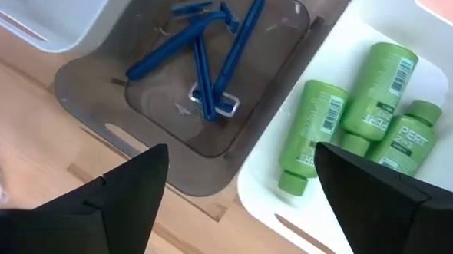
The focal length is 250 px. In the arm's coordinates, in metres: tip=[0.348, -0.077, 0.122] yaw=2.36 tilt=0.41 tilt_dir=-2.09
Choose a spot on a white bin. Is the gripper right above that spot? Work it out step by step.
White bin: pixel (440, 24)
Going straight down, the gripper lands at: (249, 146)
Error right in the image: about 0.143 m
Error up in the image: about 0.090 m
Image right, in the arm's axes = (cos(yaw), sin(yaw)) = (cos(2.36), sin(2.36)) = (-0.710, 0.704)
Image up, in the arm's axes = (-sin(yaw), cos(yaw)) = (-0.704, -0.710)
Move = error right * image right + error up * image up = 0.143 * (-0.710, 0.704) + 0.090 * (-0.704, -0.710) = (-0.165, 0.037) m
Goal = tip + move = (0.348, -0.077) + (-0.165, 0.037) = (0.183, -0.040) m
Length of the move = sqrt((-0.165)^2 + 0.037^2) = 0.169 m
Lined up (within 0.02 m)? 0.169 >= 0.02, so no
